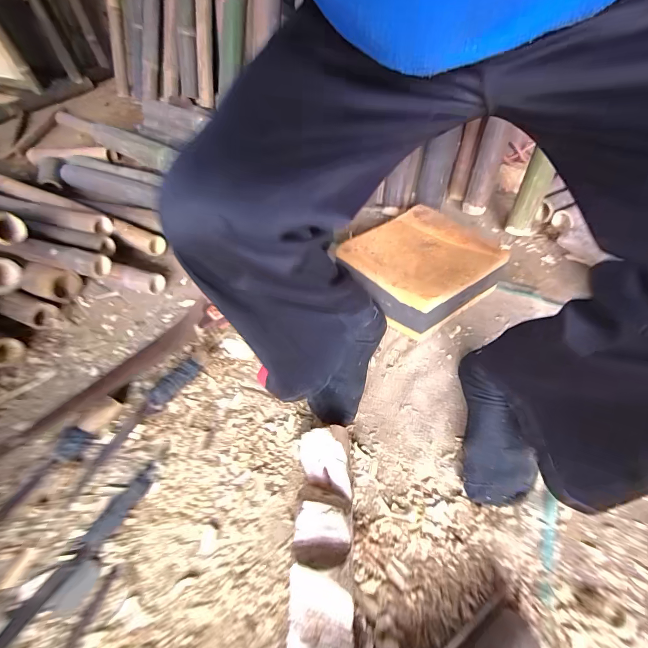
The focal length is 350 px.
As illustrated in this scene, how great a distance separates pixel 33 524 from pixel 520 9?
0.77 meters

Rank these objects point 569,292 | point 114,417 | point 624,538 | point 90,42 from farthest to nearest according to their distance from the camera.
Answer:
point 90,42 → point 569,292 → point 114,417 → point 624,538

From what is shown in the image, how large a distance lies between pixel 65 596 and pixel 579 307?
26.77 inches

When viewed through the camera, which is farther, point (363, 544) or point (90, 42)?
point (90, 42)

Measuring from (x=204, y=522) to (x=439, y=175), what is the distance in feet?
2.86

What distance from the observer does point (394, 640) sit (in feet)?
1.25

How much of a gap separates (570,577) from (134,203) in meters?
1.23

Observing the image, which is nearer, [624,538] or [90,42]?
[624,538]

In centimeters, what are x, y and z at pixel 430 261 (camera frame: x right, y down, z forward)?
(20.4, -12.0, 66.7)

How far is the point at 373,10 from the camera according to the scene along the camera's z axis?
0.616 feet

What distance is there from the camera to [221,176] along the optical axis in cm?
28.2

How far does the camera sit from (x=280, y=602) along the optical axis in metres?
0.42

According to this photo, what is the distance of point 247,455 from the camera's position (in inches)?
21.34

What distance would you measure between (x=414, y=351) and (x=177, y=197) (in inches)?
19.73

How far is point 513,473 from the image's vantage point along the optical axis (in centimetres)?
47.4

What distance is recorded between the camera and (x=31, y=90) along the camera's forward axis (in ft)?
5.05

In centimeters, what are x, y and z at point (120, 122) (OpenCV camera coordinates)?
(-96.0, -94.8, 164.0)

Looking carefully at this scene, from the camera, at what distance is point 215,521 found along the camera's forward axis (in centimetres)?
48.8

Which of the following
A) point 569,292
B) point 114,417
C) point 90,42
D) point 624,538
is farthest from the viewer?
point 90,42

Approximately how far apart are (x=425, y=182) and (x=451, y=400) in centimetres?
55.6

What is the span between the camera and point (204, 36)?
1.38m

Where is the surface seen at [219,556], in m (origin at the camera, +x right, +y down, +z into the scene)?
(-0.138, 0.307, 0.459)

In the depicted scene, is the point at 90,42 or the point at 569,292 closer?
the point at 569,292
